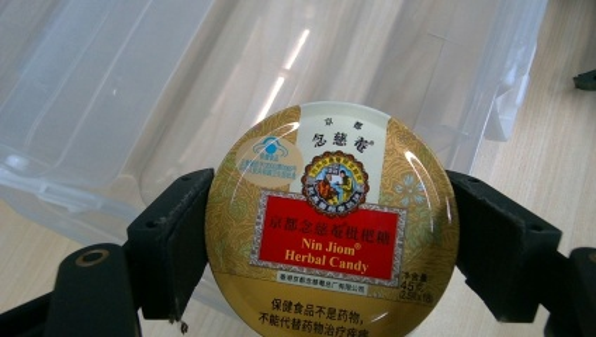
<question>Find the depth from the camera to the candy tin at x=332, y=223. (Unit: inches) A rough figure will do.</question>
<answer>roughly 3 in</answer>
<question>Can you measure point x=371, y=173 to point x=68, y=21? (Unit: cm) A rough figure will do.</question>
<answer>roughly 31 cm</answer>
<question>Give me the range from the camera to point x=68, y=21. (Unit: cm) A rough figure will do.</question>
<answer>roughly 26 cm</answer>
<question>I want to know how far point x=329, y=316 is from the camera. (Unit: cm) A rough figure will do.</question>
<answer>roughly 8 cm</answer>
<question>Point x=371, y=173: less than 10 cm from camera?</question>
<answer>yes</answer>
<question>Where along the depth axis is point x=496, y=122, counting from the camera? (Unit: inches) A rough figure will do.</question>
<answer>roughly 6 in</answer>
